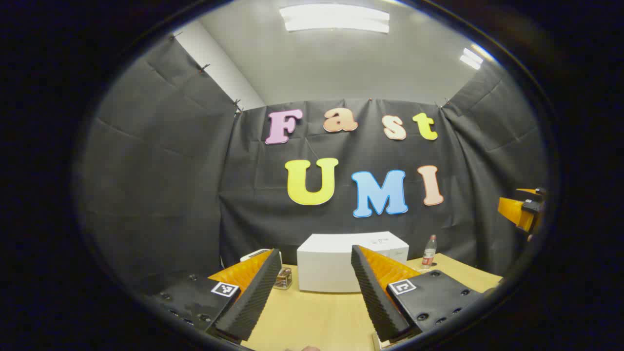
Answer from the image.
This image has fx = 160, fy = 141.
the white microwave at [341, 263] camera depth - 19.8 inches
measured depth of the spot at pixel [301, 227] - 36.3 inches
the spot at pixel [325, 196] observed depth - 37.9 inches
